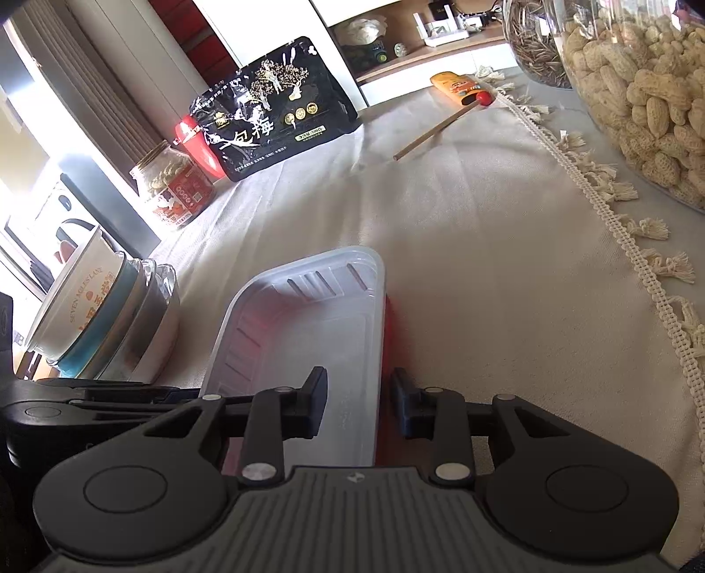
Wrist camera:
What distance separates the point at (507, 158) from the camera in mm? Estimated at 242 mm.
Point to a labelled jar. Don't guess: give "N/A" if it isn't shown. (172, 190)
Point to a shelf, then give the depth in mm. Don't guess: give "N/A" if it isn't shown. (423, 49), 1300 mm
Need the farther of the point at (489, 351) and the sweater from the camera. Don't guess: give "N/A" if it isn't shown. N/A
Locate a black snack bag and estimate the distance from the camera (mm). Don't guess: give "N/A" if it isn't shown. (273, 115), 424 mm
